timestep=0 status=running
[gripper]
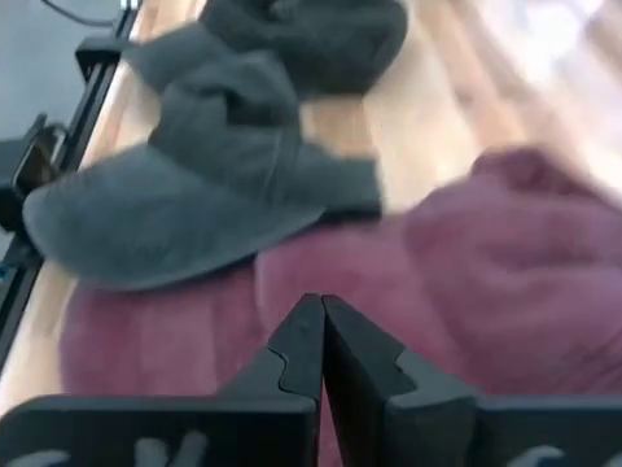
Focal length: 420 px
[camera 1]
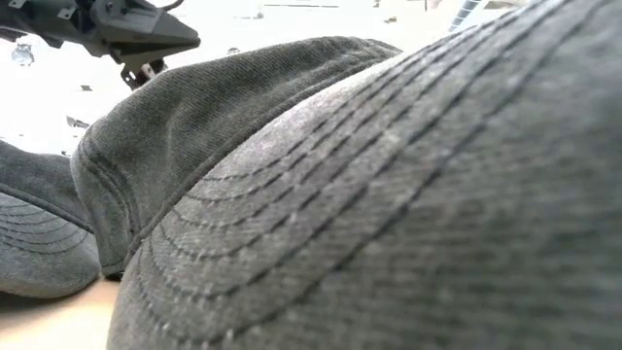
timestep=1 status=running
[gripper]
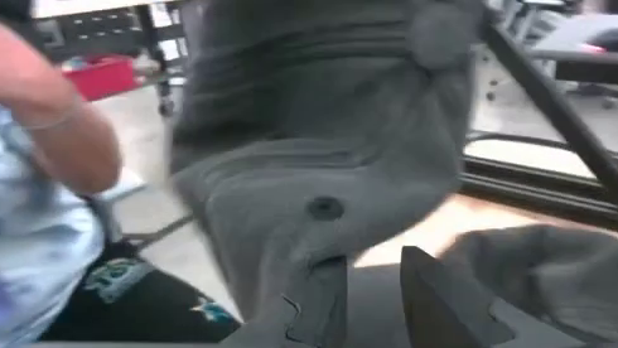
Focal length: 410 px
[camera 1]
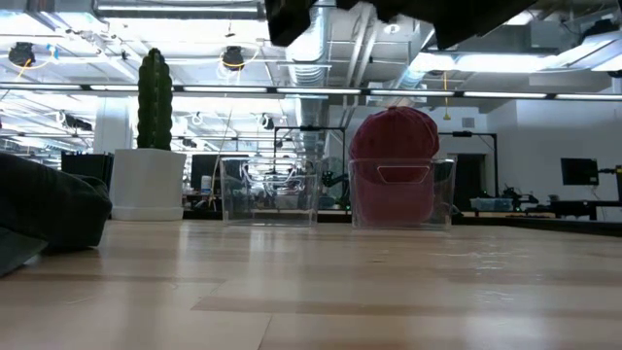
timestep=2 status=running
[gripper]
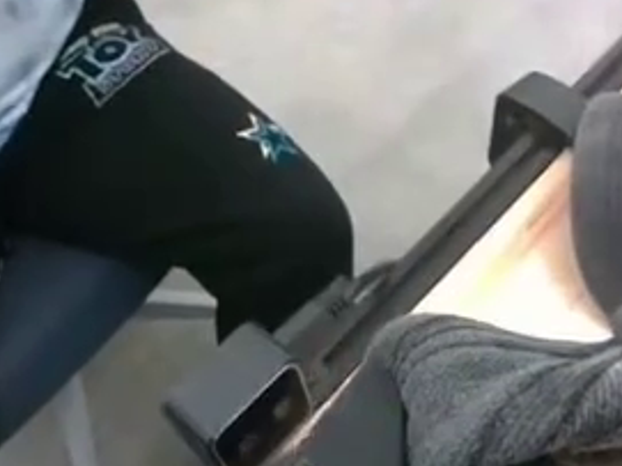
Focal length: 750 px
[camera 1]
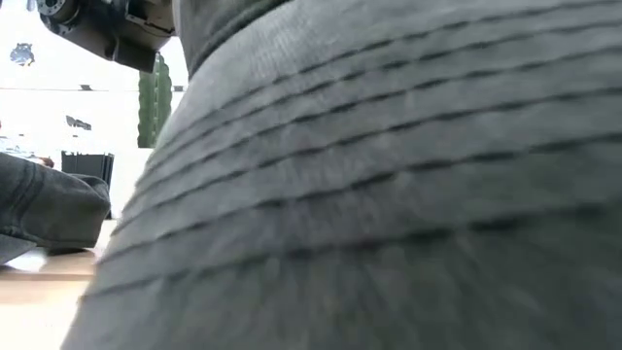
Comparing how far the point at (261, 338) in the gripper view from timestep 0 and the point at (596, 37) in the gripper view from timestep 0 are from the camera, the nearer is the point at (261, 338) in the gripper view from timestep 0.
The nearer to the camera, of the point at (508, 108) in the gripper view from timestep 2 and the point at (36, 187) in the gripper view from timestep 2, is the point at (508, 108) in the gripper view from timestep 2.
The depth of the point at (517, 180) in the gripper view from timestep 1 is 47 centimeters.
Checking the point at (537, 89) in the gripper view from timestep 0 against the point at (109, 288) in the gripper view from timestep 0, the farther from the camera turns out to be the point at (537, 89) in the gripper view from timestep 0.
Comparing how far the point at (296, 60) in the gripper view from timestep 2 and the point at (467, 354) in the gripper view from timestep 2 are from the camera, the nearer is the point at (467, 354) in the gripper view from timestep 2.
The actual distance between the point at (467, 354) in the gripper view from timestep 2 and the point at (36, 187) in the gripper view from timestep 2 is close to 70 centimeters.
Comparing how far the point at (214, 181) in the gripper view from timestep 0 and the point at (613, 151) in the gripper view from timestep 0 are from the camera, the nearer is the point at (214, 181) in the gripper view from timestep 0.
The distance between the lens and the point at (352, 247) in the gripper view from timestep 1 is 11 centimeters.
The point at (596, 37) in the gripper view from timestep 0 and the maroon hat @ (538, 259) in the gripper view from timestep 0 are 42 centimeters apart.
